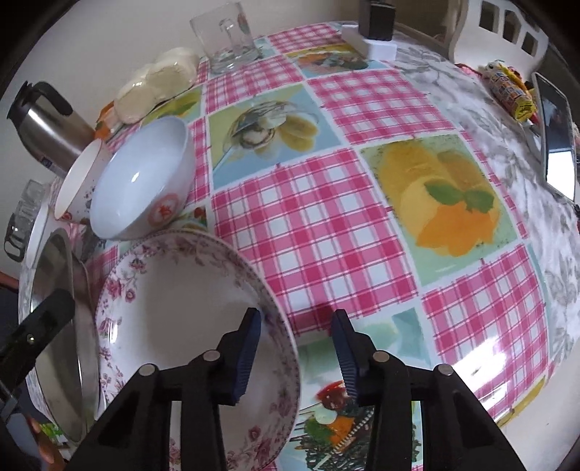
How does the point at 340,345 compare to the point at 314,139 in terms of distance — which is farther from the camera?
the point at 314,139

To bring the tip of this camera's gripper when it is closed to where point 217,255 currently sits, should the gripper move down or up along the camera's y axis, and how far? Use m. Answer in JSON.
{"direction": "up", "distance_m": 0.036}

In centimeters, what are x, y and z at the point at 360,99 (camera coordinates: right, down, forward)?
(6.6, -15.7, 17.7)

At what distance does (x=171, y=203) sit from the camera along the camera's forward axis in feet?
0.423

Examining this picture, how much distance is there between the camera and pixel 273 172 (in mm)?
166

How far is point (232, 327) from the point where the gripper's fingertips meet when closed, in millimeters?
41

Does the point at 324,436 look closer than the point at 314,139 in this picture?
Yes

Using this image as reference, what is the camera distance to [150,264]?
0.146m

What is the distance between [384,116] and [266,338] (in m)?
0.209

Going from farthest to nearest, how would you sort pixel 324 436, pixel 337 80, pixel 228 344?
pixel 337 80
pixel 324 436
pixel 228 344

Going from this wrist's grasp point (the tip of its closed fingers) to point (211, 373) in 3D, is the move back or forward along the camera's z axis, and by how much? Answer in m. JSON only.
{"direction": "back", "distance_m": 0.062}

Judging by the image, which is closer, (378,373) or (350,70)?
(378,373)

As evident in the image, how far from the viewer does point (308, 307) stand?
0.133m

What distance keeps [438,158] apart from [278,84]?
0.628ft

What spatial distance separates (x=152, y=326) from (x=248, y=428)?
104mm

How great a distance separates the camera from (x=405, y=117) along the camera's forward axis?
162 millimetres

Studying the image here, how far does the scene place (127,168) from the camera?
15.6 centimetres

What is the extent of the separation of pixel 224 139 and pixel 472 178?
0.230m

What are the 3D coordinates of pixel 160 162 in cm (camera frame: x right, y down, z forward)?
(-12.4, -8.7, 16.6)

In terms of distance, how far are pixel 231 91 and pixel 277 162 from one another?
0.495 ft

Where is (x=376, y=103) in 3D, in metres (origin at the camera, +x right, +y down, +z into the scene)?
(0.082, -0.151, 0.172)

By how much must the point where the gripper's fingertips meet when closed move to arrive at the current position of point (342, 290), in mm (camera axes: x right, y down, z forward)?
(28, -15, 4)

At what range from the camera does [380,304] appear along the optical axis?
126mm

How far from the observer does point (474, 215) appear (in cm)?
12.8

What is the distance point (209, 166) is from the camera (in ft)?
0.597

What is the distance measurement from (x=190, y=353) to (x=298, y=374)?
0.084 metres

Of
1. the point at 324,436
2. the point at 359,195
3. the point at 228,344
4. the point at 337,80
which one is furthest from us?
the point at 337,80
